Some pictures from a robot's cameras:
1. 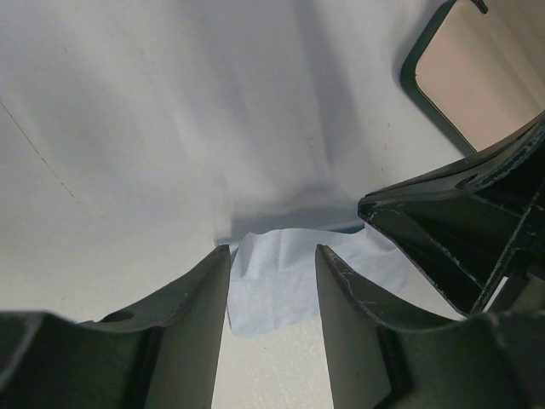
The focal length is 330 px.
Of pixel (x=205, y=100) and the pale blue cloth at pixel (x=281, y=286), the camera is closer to pixel (x=205, y=100).
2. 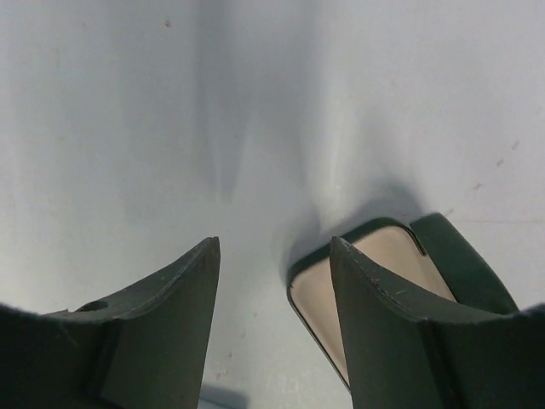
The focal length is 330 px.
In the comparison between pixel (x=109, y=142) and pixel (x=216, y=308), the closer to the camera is pixel (x=109, y=142).
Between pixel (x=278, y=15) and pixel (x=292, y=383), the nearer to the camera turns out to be pixel (x=278, y=15).
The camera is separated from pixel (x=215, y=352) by 18.7 cm.
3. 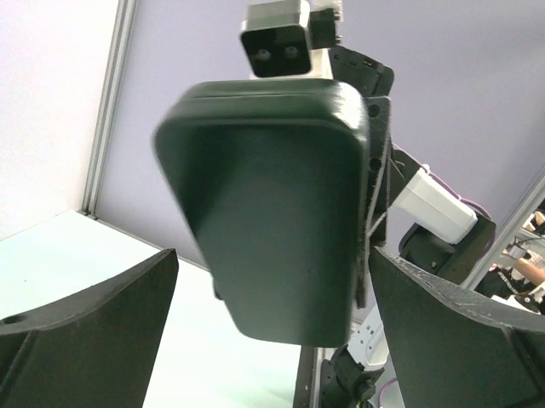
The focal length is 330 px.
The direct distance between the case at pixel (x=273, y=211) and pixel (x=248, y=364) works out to 65.2 cm.
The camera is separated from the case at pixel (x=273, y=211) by 11.6 cm.
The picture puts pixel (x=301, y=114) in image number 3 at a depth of 9.1 cm.
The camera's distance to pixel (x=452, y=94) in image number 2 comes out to 15.7 cm.
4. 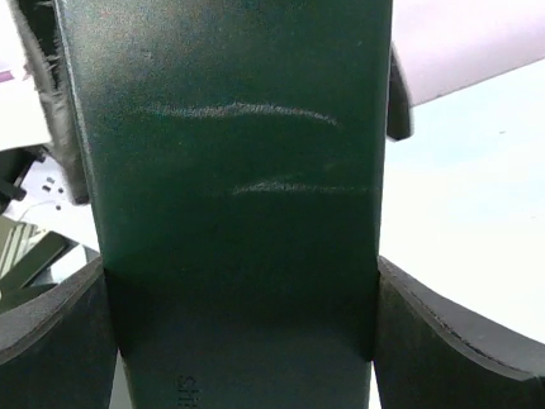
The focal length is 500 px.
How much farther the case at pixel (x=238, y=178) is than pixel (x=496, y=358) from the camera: 4.2 cm.
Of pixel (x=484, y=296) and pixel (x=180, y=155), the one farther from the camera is pixel (x=484, y=296).
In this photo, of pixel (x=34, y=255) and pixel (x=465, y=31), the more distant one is pixel (x=34, y=255).
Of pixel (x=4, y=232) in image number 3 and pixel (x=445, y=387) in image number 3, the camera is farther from pixel (x=4, y=232) in image number 3.
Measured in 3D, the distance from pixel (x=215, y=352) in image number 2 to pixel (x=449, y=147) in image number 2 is 16.6 cm.
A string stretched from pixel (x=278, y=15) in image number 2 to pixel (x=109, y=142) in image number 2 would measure 9.7 cm.
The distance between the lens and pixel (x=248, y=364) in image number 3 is 68.0 cm.
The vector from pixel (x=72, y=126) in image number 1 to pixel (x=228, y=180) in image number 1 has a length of 7.9 cm.
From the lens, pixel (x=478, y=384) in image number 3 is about 6.9 cm away.
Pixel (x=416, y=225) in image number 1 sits 15.9 cm from the camera.
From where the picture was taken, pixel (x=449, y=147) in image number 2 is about 16.4 cm away.
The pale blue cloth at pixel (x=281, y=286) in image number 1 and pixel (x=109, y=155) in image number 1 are 12.4 cm apart.
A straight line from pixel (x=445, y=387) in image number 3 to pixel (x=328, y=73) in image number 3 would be 21.3 cm long.
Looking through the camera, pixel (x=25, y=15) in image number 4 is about 16.4 cm away.
